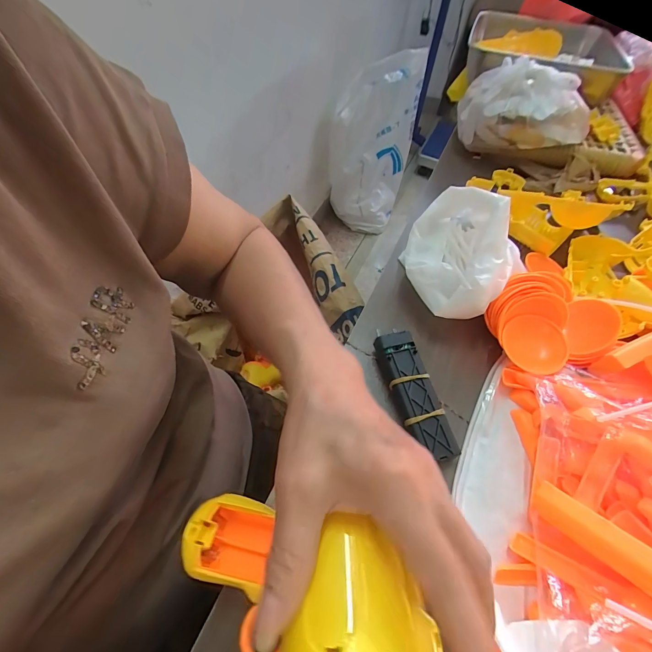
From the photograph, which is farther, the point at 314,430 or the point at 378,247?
the point at 378,247

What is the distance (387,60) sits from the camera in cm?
127.0

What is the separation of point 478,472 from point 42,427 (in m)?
0.279

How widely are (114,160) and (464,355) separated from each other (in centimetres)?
30.6

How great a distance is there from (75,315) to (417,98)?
1.472 meters

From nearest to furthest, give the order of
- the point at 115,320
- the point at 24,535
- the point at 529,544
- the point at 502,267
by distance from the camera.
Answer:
1. the point at 24,535
2. the point at 115,320
3. the point at 529,544
4. the point at 502,267

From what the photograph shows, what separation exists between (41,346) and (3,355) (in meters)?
0.013

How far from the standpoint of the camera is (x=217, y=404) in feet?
1.097

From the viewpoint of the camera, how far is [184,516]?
26.0cm

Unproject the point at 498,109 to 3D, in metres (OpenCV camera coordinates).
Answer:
(0.232, -0.291, 0.462)

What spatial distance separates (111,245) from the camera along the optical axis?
0.182 metres

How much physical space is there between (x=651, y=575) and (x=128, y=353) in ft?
0.994

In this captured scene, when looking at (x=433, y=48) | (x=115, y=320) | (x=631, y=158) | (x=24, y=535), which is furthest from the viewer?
(x=433, y=48)

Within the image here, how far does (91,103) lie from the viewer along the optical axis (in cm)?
17.2

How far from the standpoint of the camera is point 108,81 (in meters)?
0.181

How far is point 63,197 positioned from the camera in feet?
0.529

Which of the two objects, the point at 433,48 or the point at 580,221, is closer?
the point at 580,221

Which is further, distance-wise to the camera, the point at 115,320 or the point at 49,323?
the point at 115,320

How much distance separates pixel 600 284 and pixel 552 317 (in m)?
0.121

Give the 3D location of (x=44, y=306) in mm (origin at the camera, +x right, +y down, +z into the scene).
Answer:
(-125, -8, 153)

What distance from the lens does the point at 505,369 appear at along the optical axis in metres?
0.304

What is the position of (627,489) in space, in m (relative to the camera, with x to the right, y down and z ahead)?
(0.210, 0.114, 0.240)

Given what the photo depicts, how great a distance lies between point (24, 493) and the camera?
0.151 meters
